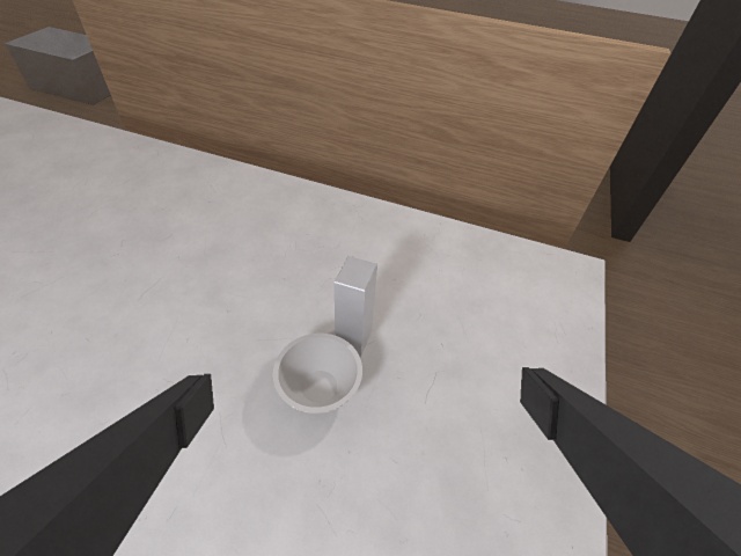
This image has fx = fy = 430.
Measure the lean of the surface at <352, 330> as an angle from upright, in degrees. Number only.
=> 0
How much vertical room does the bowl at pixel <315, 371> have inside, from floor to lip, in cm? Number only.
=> 3.2
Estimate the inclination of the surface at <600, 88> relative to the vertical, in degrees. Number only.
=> 0
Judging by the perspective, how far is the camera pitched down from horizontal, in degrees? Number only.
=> 48
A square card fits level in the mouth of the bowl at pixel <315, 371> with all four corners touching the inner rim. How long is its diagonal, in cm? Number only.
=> 7.4
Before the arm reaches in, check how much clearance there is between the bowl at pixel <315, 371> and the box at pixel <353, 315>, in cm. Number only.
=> 0.7
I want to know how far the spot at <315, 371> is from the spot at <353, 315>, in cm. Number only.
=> 7.9
